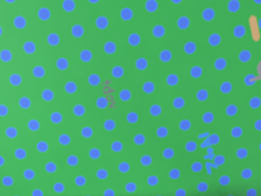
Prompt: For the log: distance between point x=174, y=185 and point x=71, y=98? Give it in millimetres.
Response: Just about 61mm.

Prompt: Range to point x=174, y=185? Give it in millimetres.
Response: Approximately 138mm.

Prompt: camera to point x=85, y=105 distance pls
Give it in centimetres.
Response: 13cm or so.

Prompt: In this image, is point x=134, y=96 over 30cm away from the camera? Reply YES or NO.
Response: NO

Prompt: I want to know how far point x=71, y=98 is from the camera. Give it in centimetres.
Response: Maybe 13cm.

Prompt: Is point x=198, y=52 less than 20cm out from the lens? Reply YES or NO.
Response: YES

